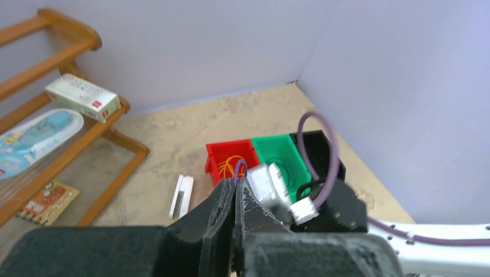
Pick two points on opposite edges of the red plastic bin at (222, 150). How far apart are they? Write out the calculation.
True size ≈ 13.5 cm
Edge pixels: (204, 168), (252, 144)
Size in pixels = √((252 − 204)² + (168 − 144)²) = 54 px
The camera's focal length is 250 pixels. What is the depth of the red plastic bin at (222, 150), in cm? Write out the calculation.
Depth = focal length × true size ÷ size in pixels = 250 × 13.5 ÷ 54 = 62.5 cm
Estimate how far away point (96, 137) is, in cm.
45.4
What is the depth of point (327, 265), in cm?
3.0
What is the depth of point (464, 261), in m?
0.262
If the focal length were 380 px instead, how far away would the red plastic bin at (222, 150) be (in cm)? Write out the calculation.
Depth = focal length × true size ÷ size in pixels = 380 × 13.5 ÷ 54 = 95.0 cm
